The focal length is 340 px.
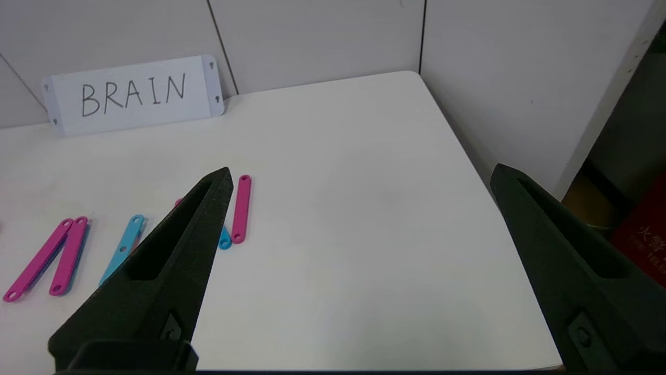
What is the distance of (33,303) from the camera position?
422 mm

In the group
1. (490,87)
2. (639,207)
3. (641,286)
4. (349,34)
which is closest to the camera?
(641,286)

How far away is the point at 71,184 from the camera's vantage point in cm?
57.6

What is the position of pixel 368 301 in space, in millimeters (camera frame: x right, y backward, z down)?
(36, -377, 122)

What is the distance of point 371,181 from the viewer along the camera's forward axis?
1.671 ft

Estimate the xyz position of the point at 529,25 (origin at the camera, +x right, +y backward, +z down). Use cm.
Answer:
(24.8, -42.9, -21.3)

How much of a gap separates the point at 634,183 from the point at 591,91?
47.46 inches

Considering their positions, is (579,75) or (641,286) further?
(579,75)

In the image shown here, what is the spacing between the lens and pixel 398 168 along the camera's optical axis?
52.4cm

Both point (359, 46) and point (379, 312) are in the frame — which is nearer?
point (379, 312)

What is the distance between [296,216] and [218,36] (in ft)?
1.321

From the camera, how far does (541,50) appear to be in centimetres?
42.2

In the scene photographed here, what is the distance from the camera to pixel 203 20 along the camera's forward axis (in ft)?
2.017

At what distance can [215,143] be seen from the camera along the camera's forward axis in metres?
0.616

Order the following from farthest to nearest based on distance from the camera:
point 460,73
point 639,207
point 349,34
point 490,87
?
point 639,207, point 349,34, point 460,73, point 490,87

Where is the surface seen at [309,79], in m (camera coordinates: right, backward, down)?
(-0.055, -0.719, -0.239)

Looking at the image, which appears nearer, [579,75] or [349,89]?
[579,75]

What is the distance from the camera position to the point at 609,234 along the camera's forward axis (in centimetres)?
125.8

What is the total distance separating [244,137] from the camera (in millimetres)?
618

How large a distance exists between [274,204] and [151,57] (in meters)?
0.415

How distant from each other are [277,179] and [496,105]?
365 millimetres

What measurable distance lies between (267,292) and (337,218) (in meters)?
0.136

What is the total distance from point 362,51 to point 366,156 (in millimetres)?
267
